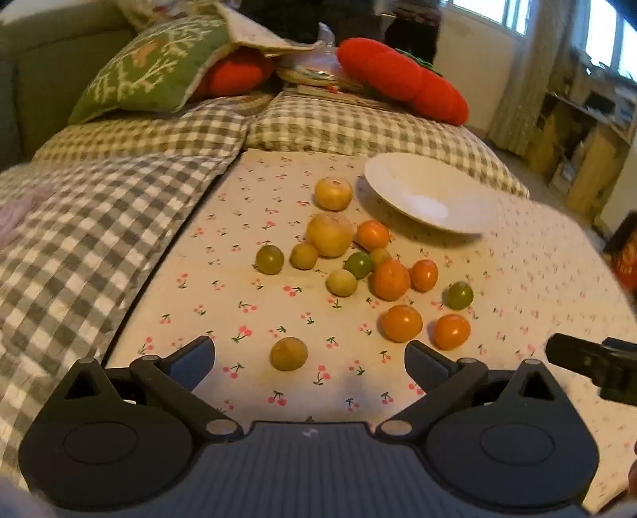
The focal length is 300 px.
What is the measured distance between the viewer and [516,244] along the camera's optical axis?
0.399 meters

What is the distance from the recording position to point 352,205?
406 millimetres

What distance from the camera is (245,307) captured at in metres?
0.272

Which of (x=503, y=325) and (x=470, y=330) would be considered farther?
(x=503, y=325)

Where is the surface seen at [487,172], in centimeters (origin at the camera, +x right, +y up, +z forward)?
(37.3, 20.8, 51.2)

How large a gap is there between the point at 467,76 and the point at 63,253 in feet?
8.896

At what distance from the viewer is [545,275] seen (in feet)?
1.153

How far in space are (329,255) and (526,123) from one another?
99.18 inches

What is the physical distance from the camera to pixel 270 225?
362 mm

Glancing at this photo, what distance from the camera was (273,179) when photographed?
1.434 ft

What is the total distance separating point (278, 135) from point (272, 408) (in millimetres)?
450

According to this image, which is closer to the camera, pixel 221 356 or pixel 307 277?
pixel 221 356

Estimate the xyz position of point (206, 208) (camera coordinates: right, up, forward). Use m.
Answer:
(-0.138, 0.085, 0.374)

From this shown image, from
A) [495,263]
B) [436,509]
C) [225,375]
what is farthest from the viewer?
[495,263]

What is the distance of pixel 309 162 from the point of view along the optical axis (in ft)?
1.577

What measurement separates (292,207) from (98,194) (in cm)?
25.4

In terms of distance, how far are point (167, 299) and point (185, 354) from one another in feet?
0.589

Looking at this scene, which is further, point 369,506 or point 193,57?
point 193,57

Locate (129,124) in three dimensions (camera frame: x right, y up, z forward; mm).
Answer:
(-363, 297, 462)

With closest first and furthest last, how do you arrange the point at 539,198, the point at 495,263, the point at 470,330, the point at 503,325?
1. the point at 470,330
2. the point at 503,325
3. the point at 495,263
4. the point at 539,198

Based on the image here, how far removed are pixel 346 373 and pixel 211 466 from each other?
0.647ft

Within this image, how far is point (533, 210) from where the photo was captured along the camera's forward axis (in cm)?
49.3

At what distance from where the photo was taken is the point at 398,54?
20.54 inches
